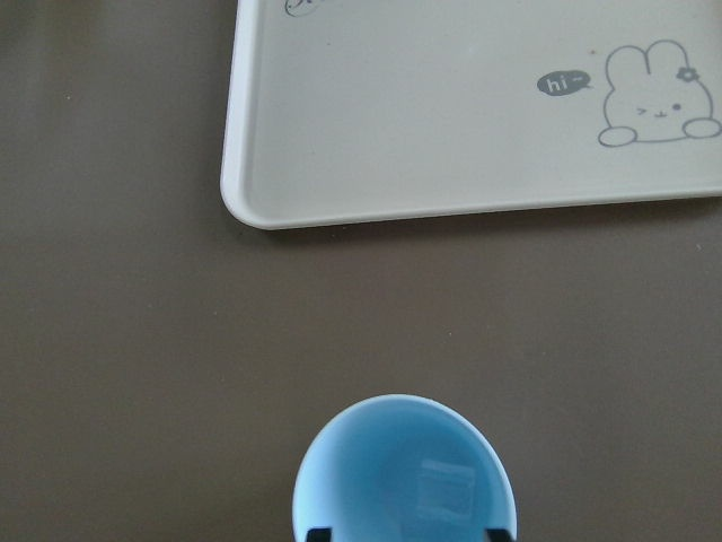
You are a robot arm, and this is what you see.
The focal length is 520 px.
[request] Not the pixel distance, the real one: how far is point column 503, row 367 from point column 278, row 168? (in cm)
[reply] 17.7 cm
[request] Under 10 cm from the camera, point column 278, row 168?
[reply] no
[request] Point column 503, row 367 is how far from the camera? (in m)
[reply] 0.260 m
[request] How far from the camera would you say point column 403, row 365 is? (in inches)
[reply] 10.7 in
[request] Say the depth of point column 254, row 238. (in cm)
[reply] 31.4 cm
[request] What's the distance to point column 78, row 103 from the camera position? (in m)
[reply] 0.381 m
